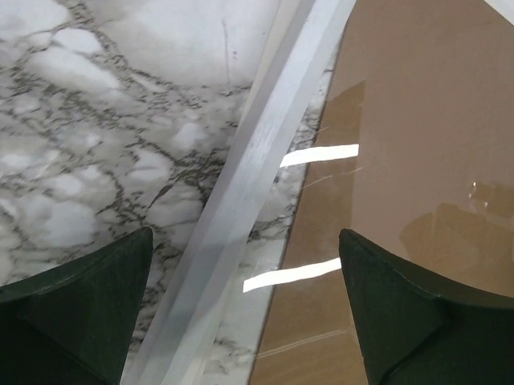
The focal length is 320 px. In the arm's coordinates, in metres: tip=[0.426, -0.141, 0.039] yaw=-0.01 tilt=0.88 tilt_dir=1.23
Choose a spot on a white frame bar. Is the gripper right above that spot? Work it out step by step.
White frame bar: pixel (179, 338)
Where the gripper would land: (231, 229)
Error right in the picture ≈ -0.028 m
Error up in the picture ≈ -0.058 m
Picture right, in the arm's axes = (cos(yaw), sin(yaw)) = (cos(-0.01), sin(-0.01)) = (1.000, -0.010)
Picture up, in the arm's axes = (-sin(yaw), cos(yaw)) = (0.010, 1.000)
Move = error right * picture right + error up * picture up = -0.028 * (1.000, -0.010) + (-0.058) * (0.010, 1.000) = (-0.029, -0.058) m
Goal = tip + move = (0.426, -0.141) + (-0.029, -0.058) = (0.397, -0.199) m
Length of the move = sqrt((-0.029)^2 + (-0.058)^2) = 0.065 m
Lined up (within 0.02 m)? 0.065 >= 0.02, so no
